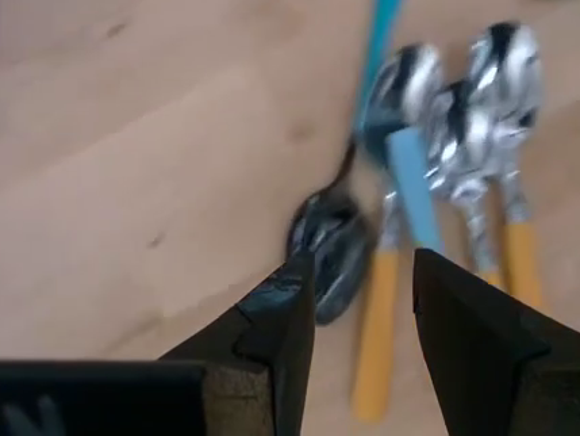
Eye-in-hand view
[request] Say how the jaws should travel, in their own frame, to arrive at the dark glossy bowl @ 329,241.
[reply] 0.5 cm left, 3.6 cm down and 9.2 cm forward
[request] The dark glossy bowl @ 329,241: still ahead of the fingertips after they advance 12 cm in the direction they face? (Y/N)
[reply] N
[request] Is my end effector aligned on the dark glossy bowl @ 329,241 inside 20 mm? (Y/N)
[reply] N
